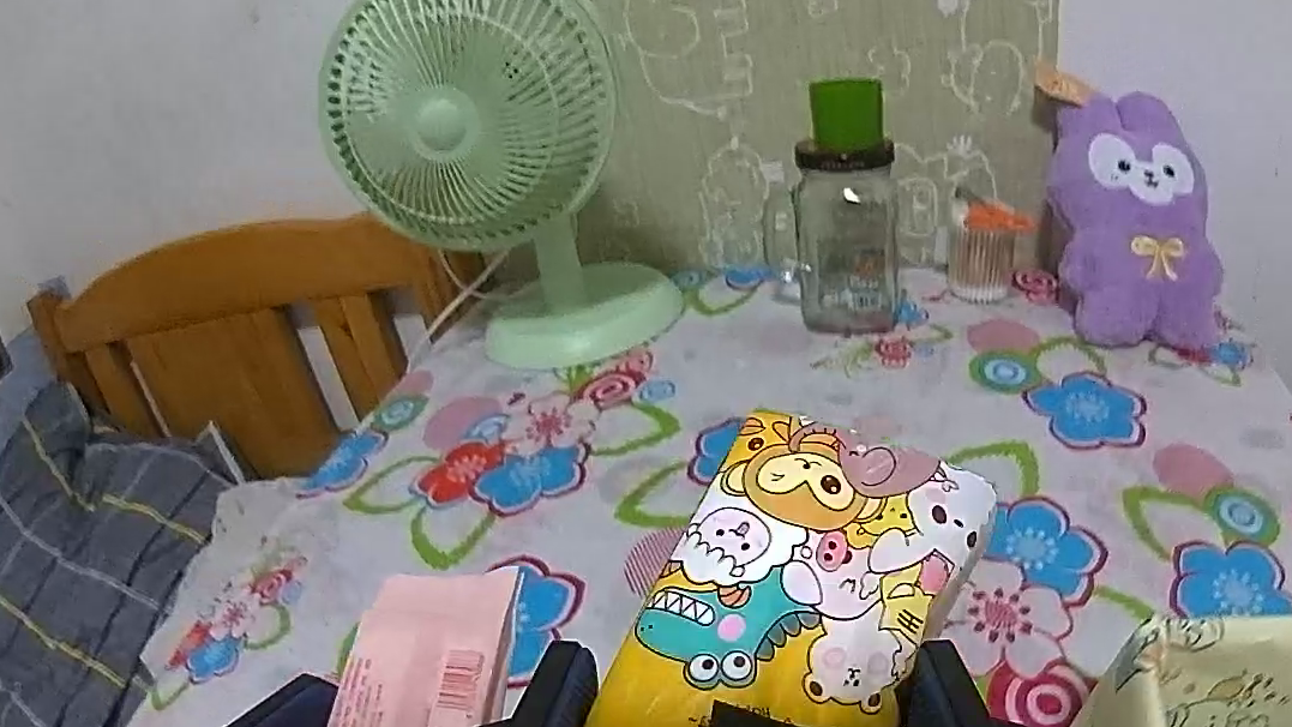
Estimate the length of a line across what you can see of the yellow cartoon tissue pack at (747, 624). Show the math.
Physical size ≈ 4.4 cm
Opposite edges: (648, 591), (907, 677)
Size in pixels = √((907 - 648)² + (677 - 591)²) = 273 px
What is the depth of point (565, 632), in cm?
34.2
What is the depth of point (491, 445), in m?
0.478
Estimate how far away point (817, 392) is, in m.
0.488
